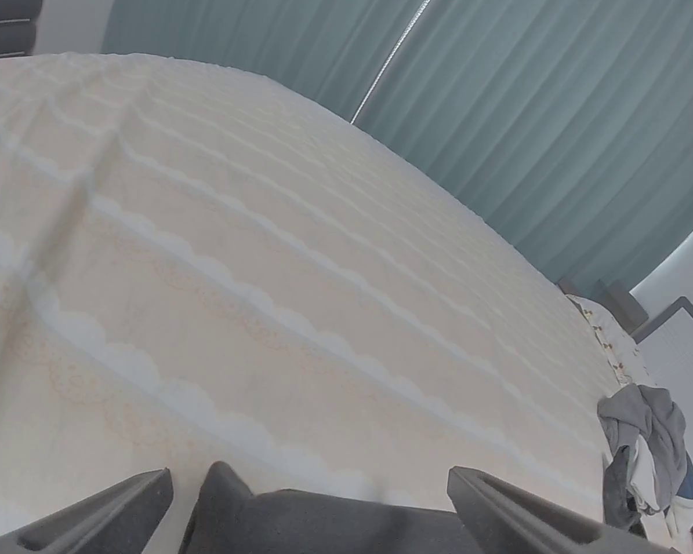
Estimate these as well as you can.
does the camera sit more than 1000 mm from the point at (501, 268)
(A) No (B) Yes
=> A
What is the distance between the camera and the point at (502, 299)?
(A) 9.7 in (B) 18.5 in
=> B
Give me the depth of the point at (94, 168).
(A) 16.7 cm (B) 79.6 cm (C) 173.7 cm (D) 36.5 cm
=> A
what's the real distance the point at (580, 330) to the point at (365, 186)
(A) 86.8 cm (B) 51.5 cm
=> A
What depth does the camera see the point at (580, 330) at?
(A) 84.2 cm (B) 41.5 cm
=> A
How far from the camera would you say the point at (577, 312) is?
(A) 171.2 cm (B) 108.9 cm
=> B
